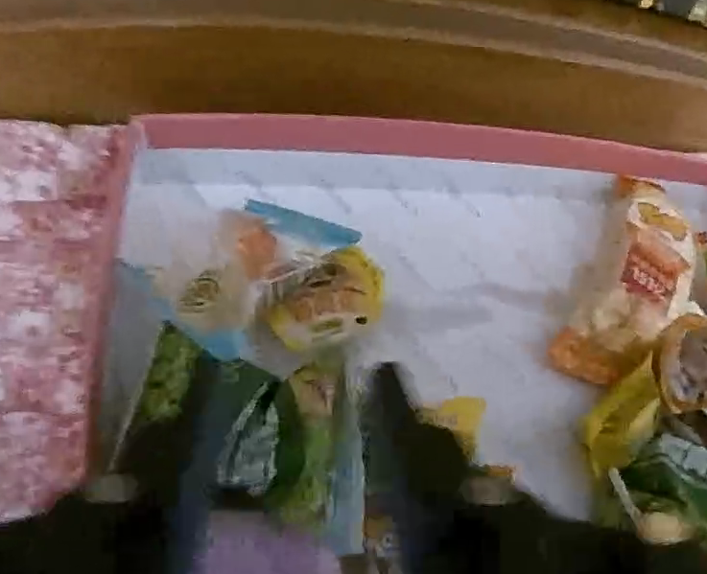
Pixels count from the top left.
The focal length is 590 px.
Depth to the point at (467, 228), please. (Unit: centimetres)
22.0
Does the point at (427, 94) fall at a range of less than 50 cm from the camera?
yes
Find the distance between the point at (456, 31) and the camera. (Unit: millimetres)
193
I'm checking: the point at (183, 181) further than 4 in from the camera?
yes
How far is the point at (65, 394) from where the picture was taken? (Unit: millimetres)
159
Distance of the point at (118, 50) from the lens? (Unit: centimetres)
16.7
